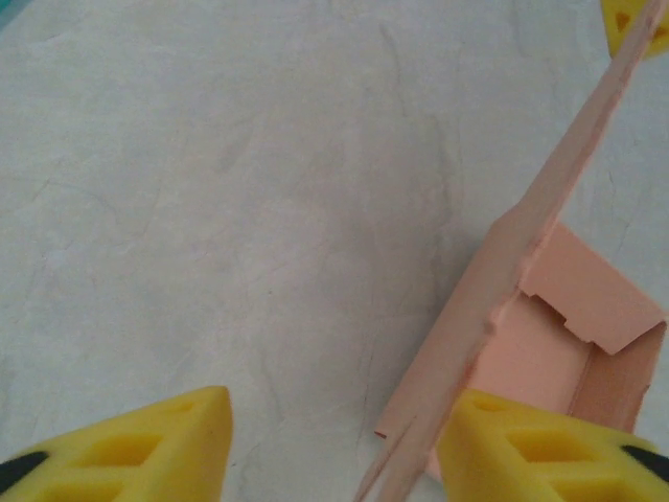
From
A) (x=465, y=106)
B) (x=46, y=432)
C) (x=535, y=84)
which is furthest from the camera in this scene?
(x=535, y=84)

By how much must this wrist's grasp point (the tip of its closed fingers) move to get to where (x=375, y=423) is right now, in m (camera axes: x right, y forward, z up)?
(0.026, 0.136, -0.060)

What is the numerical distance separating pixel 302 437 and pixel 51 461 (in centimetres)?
17.7

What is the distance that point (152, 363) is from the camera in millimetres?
223

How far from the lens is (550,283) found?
0.239 meters

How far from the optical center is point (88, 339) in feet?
0.731

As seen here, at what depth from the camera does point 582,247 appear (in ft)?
0.734

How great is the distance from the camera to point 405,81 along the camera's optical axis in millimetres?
326

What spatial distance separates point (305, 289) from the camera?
0.251 m

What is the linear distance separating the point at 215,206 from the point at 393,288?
0.125m

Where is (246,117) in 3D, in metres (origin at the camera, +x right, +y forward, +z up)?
(-0.058, 0.291, 0.096)

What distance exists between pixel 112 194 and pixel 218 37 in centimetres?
15.1

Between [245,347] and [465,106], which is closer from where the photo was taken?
[245,347]

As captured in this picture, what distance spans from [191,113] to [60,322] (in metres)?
0.158

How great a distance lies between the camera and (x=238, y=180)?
0.892ft

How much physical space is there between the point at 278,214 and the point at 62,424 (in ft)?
0.536

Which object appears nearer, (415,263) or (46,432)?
(46,432)

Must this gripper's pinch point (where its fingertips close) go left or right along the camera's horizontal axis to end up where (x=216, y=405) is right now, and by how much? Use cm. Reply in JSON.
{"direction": "left", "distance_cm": 2.3}

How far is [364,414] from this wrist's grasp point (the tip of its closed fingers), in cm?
14.9

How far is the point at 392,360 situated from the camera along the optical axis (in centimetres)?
24.3

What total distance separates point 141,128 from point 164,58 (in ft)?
0.211

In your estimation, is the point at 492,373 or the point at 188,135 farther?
the point at 188,135

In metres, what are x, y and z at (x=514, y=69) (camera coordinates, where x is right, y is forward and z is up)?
(0.160, 0.350, 0.157)

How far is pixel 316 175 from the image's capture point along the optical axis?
0.925ft

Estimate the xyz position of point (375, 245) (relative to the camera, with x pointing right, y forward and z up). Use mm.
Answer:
(31, 269, 5)

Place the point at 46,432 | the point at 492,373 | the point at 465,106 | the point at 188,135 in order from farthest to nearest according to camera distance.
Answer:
1. the point at 465,106
2. the point at 188,135
3. the point at 492,373
4. the point at 46,432

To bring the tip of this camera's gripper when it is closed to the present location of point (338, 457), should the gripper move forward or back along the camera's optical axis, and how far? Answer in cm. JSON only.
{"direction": "forward", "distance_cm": 12.7}
